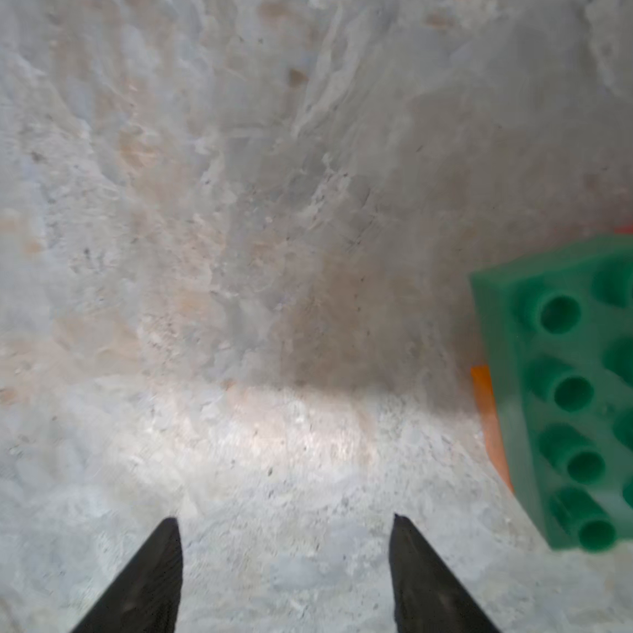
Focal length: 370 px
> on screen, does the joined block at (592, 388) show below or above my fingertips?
above
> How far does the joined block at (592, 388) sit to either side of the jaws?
0.064 m right
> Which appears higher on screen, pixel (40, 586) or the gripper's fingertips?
the gripper's fingertips
